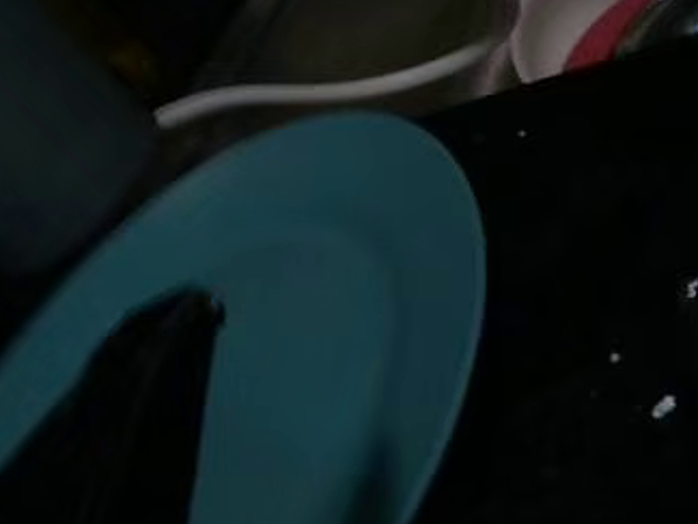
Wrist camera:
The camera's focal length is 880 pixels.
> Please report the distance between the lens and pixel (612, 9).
0.524m
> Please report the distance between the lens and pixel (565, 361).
0.169m
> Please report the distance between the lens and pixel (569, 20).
0.577m
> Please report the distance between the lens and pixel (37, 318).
0.317m
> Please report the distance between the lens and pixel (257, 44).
0.519m
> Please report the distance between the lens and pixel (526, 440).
0.165m
